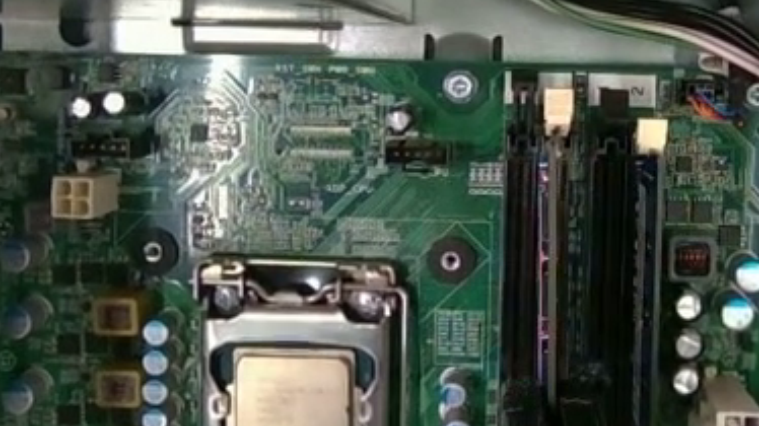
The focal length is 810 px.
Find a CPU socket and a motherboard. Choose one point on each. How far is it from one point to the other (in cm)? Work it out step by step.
CPU socket: at (303, 335), depth ≈ 19.6 cm
Motherboard: at (167, 291), depth ≈ 20.1 cm
Gap in the image plane ≈ 3.7 cm
Depth gap = 20.1 - 19.6 = 0.5 cm
Total distance = √(gap in the image plane² + depth gap²) = √(3.7² + 0.5²) = 3.7 cm
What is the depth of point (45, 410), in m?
0.204
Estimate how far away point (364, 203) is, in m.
0.200
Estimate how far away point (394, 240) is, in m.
0.200
